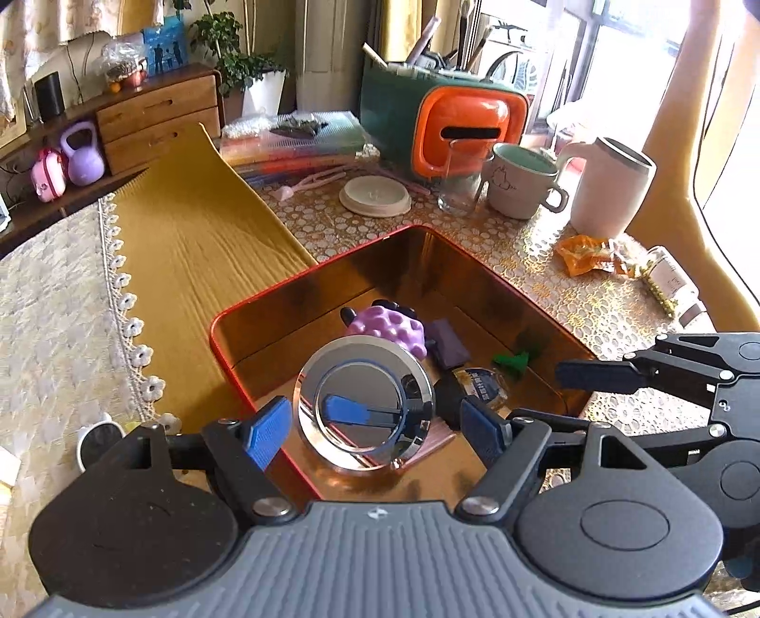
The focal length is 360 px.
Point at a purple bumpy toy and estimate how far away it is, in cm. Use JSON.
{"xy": [390, 328], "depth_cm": 20.7}
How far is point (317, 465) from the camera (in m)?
0.20
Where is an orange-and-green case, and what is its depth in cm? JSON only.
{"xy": [456, 129], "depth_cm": 37.7}
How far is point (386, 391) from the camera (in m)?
0.14
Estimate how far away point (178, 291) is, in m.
0.28
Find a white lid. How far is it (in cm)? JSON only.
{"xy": [375, 195], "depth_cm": 39.7}
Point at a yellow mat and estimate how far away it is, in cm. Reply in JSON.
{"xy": [190, 238], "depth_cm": 33.0}
